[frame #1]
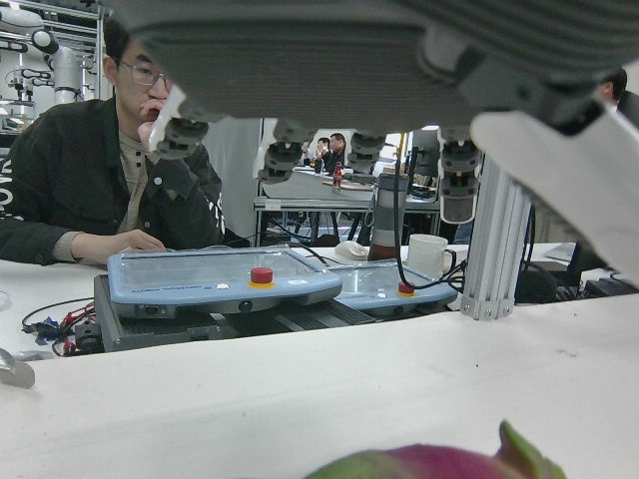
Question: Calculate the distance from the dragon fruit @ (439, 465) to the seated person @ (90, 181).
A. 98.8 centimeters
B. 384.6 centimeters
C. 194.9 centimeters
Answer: A

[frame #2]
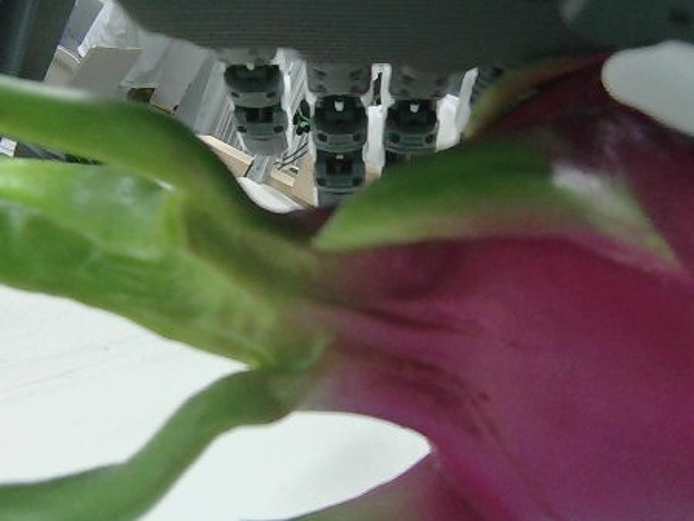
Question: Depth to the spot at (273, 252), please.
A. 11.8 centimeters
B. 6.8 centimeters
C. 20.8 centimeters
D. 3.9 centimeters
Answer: A

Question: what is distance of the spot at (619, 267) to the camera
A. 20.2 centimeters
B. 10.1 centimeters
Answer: B

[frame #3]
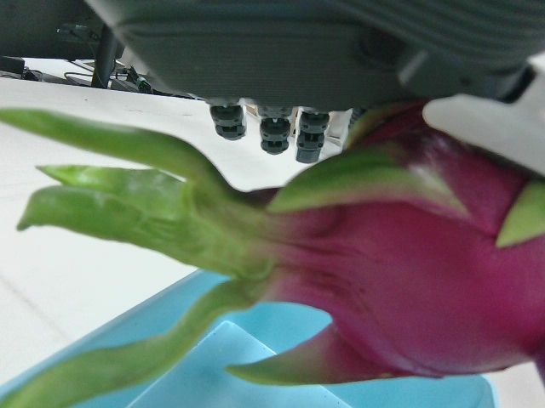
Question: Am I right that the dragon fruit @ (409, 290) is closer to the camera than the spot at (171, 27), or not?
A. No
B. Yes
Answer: A

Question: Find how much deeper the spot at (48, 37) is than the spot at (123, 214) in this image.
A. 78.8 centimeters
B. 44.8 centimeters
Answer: A

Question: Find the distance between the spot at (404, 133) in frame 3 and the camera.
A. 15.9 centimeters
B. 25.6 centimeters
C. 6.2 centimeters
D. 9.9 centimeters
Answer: D

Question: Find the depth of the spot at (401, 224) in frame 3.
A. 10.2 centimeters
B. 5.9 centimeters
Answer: A

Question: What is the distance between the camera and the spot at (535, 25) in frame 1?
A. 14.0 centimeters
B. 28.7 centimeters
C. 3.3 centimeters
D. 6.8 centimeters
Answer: D

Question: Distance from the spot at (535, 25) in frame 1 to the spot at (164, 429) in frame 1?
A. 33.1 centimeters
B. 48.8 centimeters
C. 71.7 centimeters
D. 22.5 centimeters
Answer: A

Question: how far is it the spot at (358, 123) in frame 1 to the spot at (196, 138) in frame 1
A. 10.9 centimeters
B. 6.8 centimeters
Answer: A

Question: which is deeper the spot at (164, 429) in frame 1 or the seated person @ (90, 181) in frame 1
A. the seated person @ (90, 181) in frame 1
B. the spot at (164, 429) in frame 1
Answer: A

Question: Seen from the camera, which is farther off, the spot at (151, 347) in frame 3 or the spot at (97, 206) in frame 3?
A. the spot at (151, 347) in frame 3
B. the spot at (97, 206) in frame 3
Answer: A

